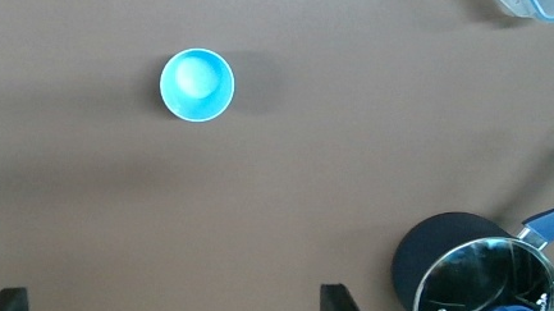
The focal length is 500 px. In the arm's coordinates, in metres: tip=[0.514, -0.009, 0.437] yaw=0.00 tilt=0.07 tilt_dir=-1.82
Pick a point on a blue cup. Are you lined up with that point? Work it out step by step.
Blue cup: at (196, 78)
Where the gripper would land: (202, 95)
Gap right in the image ~ -0.008 m
Gap up in the image ~ 0.020 m
Image right, in the arm's axes = (cos(yaw), sin(yaw)) = (cos(0.00), sin(0.00)) = (1.000, 0.000)
Image up, in the arm's axes = (-sin(yaw), cos(yaw)) = (0.000, 1.000)
Move = gap right * image right + gap up * image up = -0.008 * (1.000, 0.000) + 0.020 * (0.000, 1.000) = (-0.008, 0.020) m
New position = tip + move = (0.514, -0.009) + (-0.008, 0.020) = (0.506, 0.011) m
Distance to move = sqrt((-0.008)**2 + 0.020**2) = 0.022 m
Lined up (within 0.02 m)? 0.022 >= 0.02, so no
